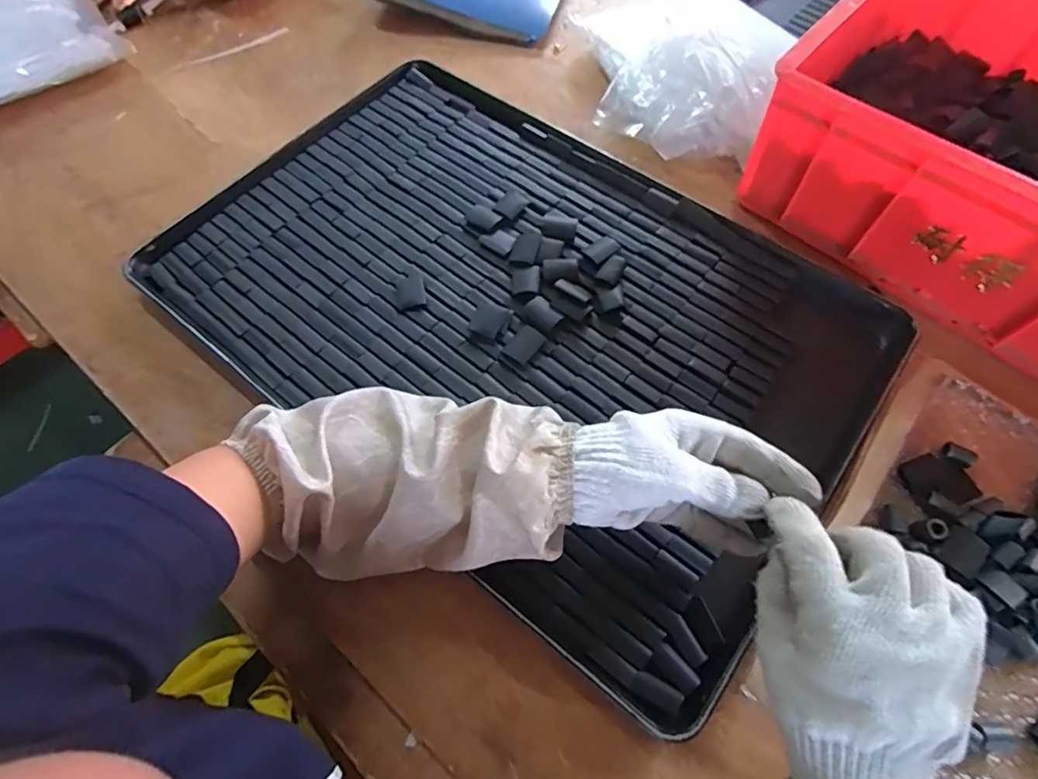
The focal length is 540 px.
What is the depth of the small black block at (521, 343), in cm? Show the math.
Endpoints: (536, 329), (511, 361)
Real size ≈ 3.4 cm
Size in the image = √((536 - 511)² + (361 - 329)²) = 41 px
Depth = focal length × real size / size in the image = 540 × 3.4 / 41 = 44.8 cm
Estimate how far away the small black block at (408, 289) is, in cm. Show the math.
Endpoints: (410, 273), (410, 310)
Real size ≈ 3.3 cm
Size in the image = 310 - 273 = 37 px
Depth = focal length × real size / size in the image = 540 × 3.3 / 37 = 48.2 cm
